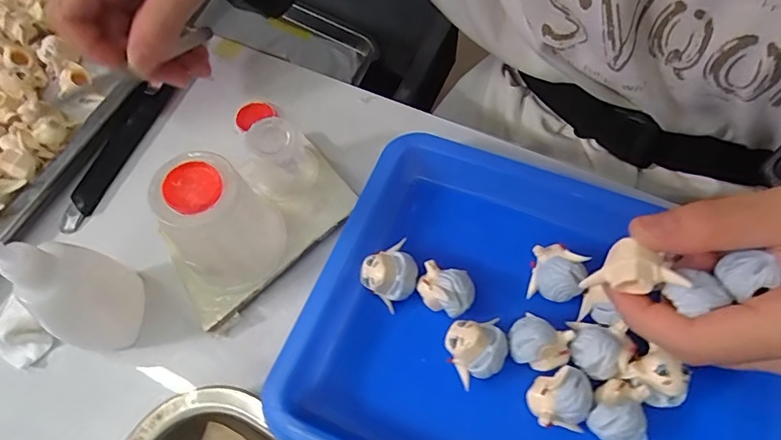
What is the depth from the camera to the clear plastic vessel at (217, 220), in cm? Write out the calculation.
Edge pixels: (161, 167), (270, 276)
Actual size parallel to the image plane ≈ 7.8 cm
Size in pixels = √((270 - 161)² + (276 - 167)²) = 154 px
Focal length ≈ 490 px
Distance from the camera = focal length · actual size / size in pixels = 490 · 7.8 / 154 = 24.8 cm
